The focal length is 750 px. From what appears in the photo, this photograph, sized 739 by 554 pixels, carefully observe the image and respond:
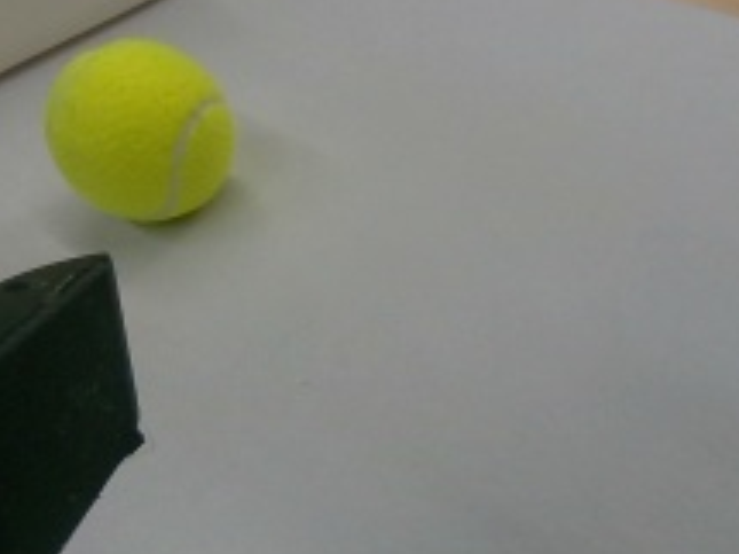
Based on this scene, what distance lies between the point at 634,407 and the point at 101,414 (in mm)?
174

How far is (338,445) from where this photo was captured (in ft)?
0.727

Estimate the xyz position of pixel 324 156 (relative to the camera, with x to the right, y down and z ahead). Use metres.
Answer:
(-0.018, -0.051, 0.325)

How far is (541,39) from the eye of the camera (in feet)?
1.242

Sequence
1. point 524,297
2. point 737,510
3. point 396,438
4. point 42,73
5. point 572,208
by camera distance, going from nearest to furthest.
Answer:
point 737,510 < point 396,438 < point 524,297 < point 572,208 < point 42,73

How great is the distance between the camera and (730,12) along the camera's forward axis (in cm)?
42.3

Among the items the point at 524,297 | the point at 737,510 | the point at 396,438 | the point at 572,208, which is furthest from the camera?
the point at 572,208

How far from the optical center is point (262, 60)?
1.279 feet

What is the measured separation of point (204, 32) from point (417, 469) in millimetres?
296

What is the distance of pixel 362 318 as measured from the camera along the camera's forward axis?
0.257 m

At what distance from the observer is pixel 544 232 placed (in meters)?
0.277

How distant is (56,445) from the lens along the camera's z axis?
7.7 centimetres

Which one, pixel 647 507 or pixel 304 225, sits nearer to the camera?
pixel 647 507

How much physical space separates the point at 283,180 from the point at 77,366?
241mm

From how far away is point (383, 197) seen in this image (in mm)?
301

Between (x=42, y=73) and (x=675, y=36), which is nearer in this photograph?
(x=675, y=36)

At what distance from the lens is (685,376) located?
22.4cm

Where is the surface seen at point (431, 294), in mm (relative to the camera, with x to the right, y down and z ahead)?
(22, 6, 261)

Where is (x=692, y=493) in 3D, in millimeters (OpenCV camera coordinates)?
(89, 60, 196)

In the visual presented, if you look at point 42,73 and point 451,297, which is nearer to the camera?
point 451,297

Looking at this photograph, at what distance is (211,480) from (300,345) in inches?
2.08

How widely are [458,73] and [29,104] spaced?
209mm

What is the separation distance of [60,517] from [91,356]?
0.017 metres
